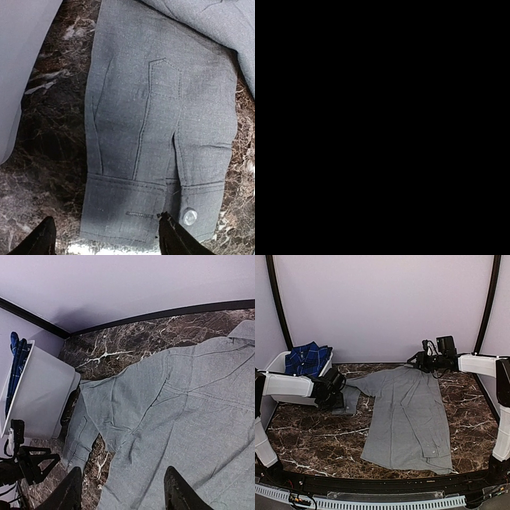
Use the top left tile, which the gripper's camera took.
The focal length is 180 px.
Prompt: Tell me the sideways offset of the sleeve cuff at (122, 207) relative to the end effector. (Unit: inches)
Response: right by 0.4 in

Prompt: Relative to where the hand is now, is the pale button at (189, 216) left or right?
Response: right

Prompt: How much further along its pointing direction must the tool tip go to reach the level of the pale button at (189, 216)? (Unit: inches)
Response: 0.8 in

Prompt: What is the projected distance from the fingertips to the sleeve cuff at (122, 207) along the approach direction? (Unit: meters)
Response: 0.028 m

